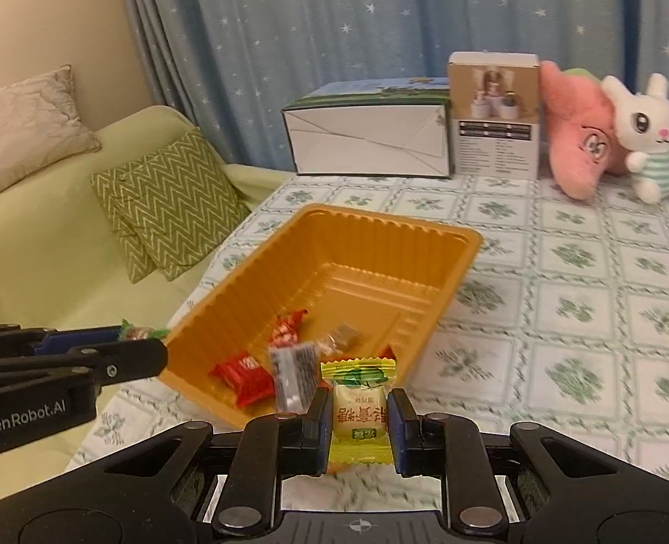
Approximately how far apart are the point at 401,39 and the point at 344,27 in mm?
157

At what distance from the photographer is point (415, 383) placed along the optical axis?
1.106 feet

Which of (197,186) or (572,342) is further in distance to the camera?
(197,186)

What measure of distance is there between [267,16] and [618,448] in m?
1.257

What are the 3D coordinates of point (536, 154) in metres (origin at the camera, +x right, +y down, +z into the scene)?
(0.297, -0.180, 0.543)

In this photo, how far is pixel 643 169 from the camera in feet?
1.466

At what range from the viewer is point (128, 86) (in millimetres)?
1373

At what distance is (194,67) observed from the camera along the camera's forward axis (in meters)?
1.264

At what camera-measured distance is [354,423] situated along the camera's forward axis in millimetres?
133

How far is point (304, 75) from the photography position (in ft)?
3.541

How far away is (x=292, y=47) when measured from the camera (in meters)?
1.040

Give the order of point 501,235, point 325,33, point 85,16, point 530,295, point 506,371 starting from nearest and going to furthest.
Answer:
point 506,371 → point 530,295 → point 501,235 → point 325,33 → point 85,16

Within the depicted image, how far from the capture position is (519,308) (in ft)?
1.233

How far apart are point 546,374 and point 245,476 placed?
0.315 m

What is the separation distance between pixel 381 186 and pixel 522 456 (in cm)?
57.6

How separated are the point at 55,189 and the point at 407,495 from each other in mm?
1269

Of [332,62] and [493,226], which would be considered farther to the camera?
[332,62]

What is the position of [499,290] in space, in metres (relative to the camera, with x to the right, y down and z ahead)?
(0.170, 0.018, 0.401)

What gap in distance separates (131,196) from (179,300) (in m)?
0.358

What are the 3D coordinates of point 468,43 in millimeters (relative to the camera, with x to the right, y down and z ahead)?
(282, -505, 764)

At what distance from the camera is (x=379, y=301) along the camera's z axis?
0.425 meters

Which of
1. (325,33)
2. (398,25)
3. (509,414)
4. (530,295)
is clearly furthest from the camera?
(325,33)
